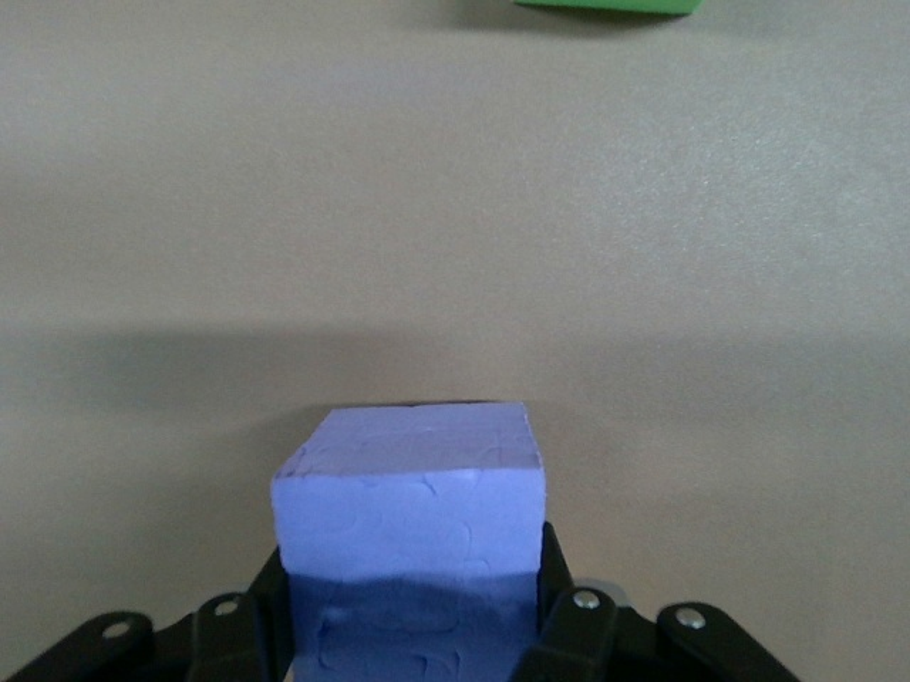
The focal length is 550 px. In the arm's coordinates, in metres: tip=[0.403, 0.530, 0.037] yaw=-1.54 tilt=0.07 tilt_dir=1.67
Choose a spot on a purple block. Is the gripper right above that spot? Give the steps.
Purple block: at (408, 507)
Going straight down, the gripper lands at: (422, 543)
Error right in the image ~ 0.001 m
Error up in the image ~ 0.023 m
Image right, in the arm's axes = (cos(yaw), sin(yaw)) = (cos(-1.54), sin(-1.54)) = (0.031, -1.000)
Image up, in the arm's axes = (-sin(yaw), cos(yaw)) = (1.000, 0.031)
Move = error right * image right + error up * image up = 0.001 * (0.031, -1.000) + 0.023 * (1.000, 0.031) = (0.023, 0.000) m
Goal = tip + move = (0.403, 0.530) + (0.023, 0.000) = (0.426, 0.530) m
Length of the move = sqrt(0.023**2 + 0.000**2) = 0.023 m
Lined up (within 0.02 m)? 0.023 >= 0.02, so no
